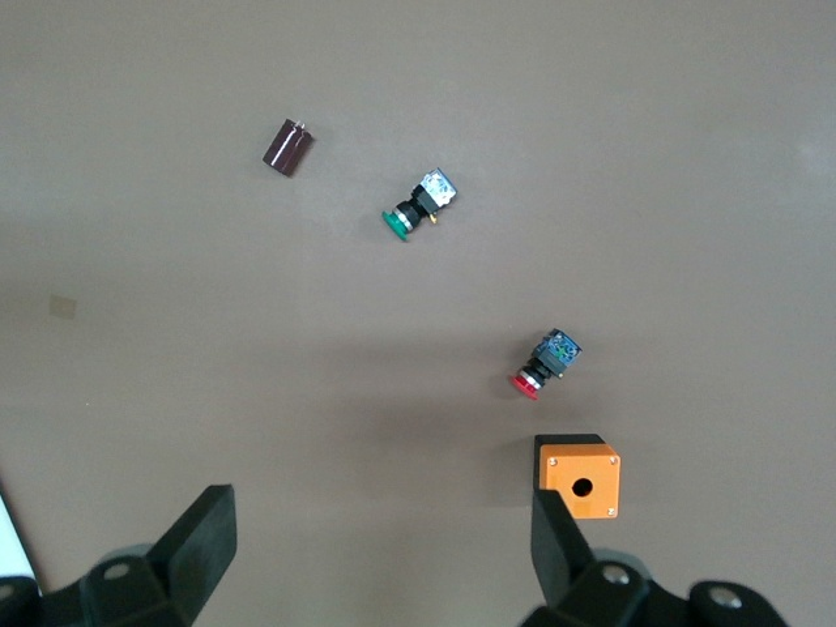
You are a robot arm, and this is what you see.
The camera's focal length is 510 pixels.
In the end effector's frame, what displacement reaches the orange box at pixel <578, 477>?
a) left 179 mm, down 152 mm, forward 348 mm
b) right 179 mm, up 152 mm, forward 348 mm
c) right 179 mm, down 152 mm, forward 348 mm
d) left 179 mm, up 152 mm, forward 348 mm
c
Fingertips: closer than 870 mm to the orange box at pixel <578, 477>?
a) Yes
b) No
a
